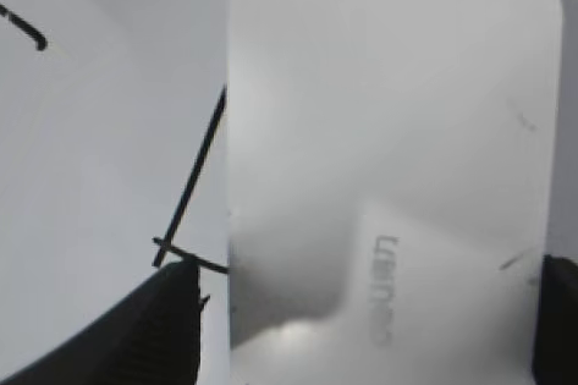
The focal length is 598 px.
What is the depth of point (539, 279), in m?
0.11
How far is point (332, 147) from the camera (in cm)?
11.1
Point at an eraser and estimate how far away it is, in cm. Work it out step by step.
Location: (391, 147)
Edges: (228, 208), (546, 213)
Size in the image = √((546 − 228)² + (213 − 208)²) = 318 px
Physical size ≈ 5.9 cm
Depth = focal length × physical size ÷ size in the image = 598 × 5.9 ÷ 318 = 11.1 cm
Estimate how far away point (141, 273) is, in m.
0.16
